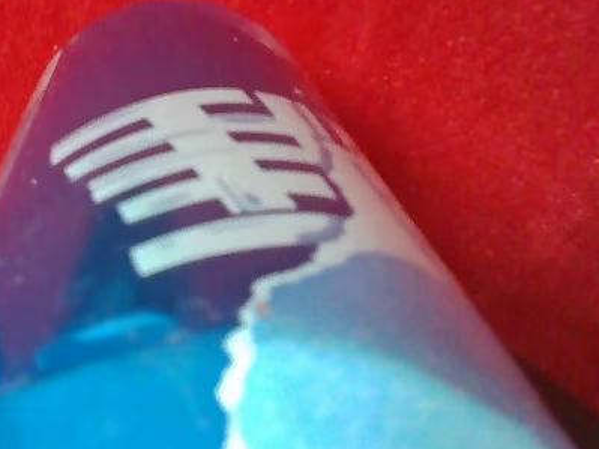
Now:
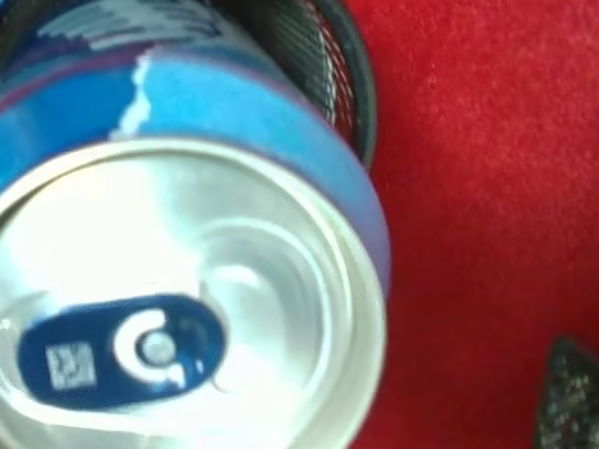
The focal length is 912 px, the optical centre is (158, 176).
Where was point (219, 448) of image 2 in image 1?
out of view
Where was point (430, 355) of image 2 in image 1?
out of view
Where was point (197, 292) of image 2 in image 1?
out of view
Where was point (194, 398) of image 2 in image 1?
out of view
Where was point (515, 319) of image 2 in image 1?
out of view
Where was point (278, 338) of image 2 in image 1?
out of view
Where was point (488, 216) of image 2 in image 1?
out of view
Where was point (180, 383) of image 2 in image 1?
out of view
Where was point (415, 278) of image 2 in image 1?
out of view
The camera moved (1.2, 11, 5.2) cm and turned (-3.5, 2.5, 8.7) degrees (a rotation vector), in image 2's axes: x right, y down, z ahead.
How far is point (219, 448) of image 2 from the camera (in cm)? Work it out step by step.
In image 1: out of view, so can't triangulate
Depth ≈ 11.8 cm
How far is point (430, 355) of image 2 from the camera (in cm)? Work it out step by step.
In image 1: out of view, so can't triangulate
Depth ≈ 31.8 cm
